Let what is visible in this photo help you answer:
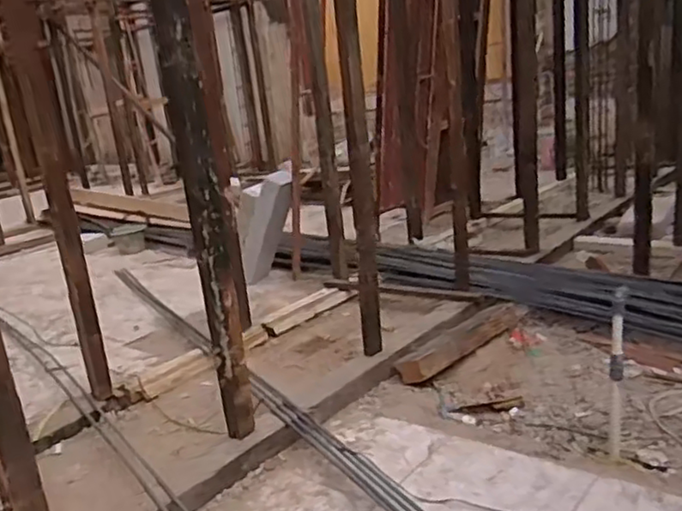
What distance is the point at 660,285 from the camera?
2.64m

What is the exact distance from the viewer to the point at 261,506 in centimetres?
163.9

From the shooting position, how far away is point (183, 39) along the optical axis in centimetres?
158.6

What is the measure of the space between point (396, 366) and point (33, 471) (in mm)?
1235

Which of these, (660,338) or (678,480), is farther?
(660,338)

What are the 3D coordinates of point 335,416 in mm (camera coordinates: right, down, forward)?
(-17, 514, 2100)

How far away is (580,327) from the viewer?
270.5 cm

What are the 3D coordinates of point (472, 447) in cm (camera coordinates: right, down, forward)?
(36.3, 53.3, 184.0)

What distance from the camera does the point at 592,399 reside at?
217.0 centimetres

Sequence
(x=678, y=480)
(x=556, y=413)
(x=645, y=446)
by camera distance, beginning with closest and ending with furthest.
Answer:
(x=678, y=480) < (x=645, y=446) < (x=556, y=413)

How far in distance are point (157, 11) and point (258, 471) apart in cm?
120.0

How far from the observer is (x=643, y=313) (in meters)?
2.48

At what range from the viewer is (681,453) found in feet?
6.03

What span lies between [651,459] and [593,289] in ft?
3.58

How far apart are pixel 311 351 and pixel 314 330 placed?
25.1 centimetres

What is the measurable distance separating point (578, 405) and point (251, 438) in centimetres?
104.8

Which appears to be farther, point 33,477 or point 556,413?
point 556,413

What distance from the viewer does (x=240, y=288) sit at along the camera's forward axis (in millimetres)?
2663

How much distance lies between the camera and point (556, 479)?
64.94 inches

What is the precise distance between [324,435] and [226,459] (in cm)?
27.0

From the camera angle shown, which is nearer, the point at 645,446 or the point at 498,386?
the point at 645,446

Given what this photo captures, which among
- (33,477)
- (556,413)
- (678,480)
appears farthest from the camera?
(556,413)

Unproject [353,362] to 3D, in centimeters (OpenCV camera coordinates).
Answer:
(4.7, 40.5, 250.6)
